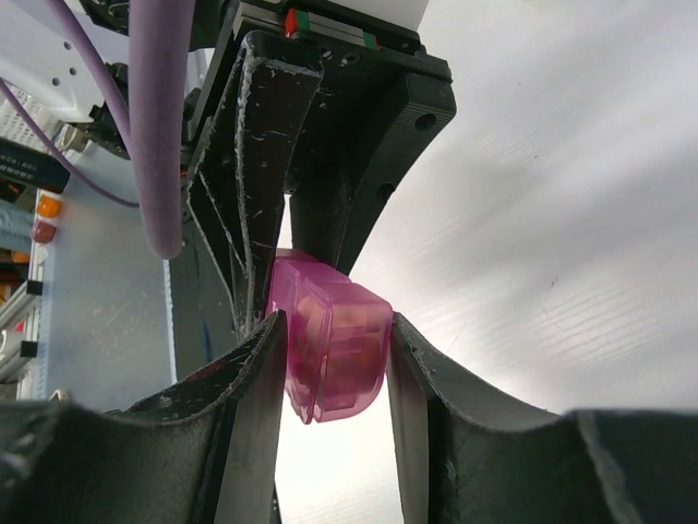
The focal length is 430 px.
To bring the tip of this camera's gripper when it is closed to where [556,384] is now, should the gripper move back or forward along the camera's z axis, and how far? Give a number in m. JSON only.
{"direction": "forward", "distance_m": 0.101}

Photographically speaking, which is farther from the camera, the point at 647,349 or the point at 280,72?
the point at 647,349

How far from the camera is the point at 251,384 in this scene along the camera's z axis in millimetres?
87

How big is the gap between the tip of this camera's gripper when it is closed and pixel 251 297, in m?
0.039

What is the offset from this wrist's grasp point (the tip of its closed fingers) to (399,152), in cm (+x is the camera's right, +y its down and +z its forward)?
(2.2, -6.1, 0.7)

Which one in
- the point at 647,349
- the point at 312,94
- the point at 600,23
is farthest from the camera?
the point at 600,23

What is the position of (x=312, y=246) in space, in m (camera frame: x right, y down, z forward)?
(-0.016, -0.009, 0.190)

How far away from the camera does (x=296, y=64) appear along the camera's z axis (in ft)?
0.384

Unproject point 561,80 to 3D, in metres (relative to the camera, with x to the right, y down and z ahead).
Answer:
(0.146, -0.127, 0.291)

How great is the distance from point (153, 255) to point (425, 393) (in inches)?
21.78

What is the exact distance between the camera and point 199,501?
0.201 ft

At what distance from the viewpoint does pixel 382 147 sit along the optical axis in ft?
0.498

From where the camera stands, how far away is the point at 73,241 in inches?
29.31

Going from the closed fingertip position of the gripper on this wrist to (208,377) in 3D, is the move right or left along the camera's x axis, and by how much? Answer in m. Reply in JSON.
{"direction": "left", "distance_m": 0.026}

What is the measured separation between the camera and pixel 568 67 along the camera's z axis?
0.290 meters

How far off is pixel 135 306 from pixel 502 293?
0.474 meters

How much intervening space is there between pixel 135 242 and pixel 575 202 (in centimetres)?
55.8

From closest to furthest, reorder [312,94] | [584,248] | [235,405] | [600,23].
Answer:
1. [235,405]
2. [312,94]
3. [584,248]
4. [600,23]

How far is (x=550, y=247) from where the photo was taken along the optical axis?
0.271 meters

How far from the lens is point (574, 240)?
0.263m

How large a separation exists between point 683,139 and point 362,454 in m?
0.289

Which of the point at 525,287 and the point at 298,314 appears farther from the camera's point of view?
the point at 525,287

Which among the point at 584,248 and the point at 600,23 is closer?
the point at 584,248

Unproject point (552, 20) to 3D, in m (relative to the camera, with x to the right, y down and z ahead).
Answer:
(0.147, -0.177, 0.305)

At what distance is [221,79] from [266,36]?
0.135ft

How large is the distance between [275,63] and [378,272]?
0.799ft

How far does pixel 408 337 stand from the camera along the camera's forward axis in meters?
0.117
